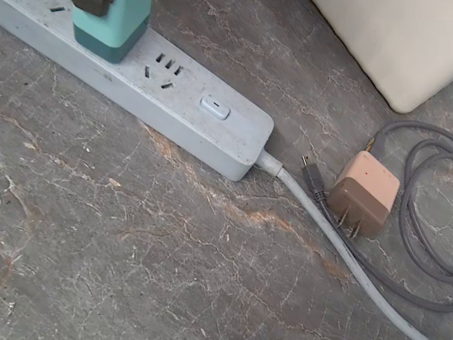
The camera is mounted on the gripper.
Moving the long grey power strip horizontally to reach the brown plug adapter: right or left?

right

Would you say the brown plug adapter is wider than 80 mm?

nope

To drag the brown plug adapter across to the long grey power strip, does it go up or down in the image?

up

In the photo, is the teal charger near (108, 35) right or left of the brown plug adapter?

left

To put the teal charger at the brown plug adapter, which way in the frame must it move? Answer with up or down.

down

